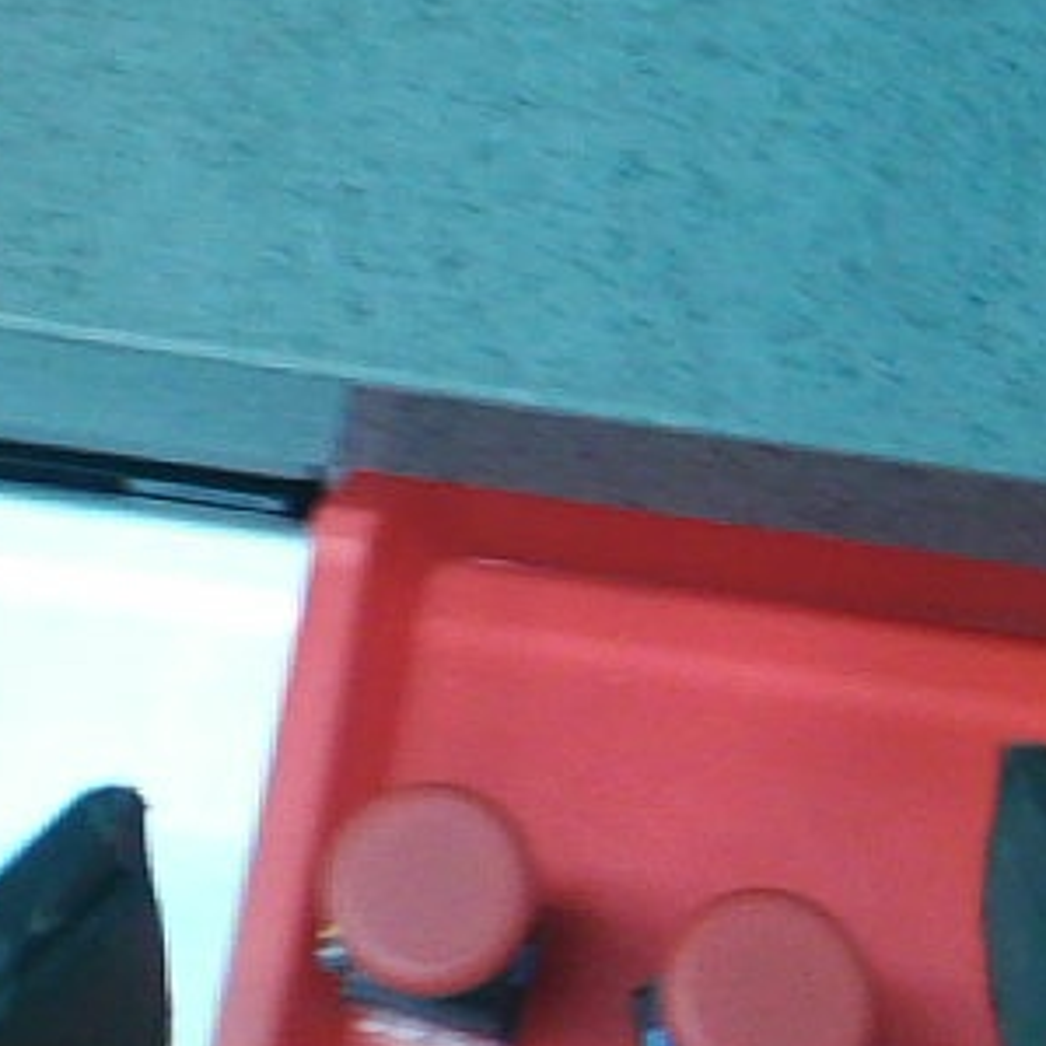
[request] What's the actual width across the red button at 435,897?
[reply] roughly 0.036 meters
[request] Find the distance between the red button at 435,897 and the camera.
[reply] roughly 0.306 meters
